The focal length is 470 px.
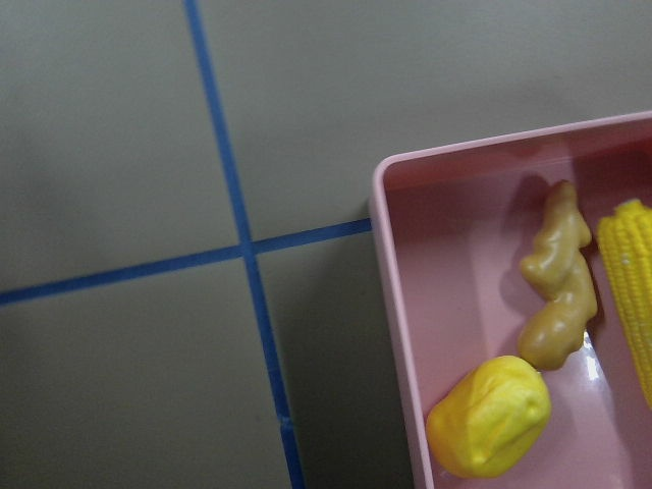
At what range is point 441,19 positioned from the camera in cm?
35.5

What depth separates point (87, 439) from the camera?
353 mm

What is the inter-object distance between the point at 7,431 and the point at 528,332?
0.391 meters

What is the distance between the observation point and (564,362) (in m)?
0.364

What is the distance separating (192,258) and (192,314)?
4.2cm

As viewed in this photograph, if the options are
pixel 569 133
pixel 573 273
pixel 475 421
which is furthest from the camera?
pixel 573 273

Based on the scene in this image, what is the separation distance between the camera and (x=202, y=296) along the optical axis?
1.161ft

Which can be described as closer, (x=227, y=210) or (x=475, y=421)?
(x=475, y=421)

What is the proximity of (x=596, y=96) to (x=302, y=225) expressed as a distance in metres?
0.246

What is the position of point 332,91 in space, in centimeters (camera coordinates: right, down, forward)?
(0.5, -11.6, 35.3)

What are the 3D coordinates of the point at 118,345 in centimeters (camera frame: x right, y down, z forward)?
(-15.5, 7.3, 35.2)

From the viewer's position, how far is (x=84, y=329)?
35.1cm

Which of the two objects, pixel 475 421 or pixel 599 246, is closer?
pixel 475 421

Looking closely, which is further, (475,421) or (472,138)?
(472,138)

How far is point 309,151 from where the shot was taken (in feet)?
1.161

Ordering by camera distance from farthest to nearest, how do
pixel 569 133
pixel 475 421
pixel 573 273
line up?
pixel 573 273, pixel 475 421, pixel 569 133

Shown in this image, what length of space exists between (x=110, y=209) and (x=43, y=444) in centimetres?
18.3

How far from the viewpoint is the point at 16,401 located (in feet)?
1.149

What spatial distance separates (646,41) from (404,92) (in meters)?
0.192

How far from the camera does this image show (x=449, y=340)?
0.359 metres

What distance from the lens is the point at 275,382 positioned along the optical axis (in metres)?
0.358

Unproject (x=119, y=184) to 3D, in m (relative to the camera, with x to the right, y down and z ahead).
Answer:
(-0.152, -0.046, 0.349)

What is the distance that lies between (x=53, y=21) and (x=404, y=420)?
0.390 m
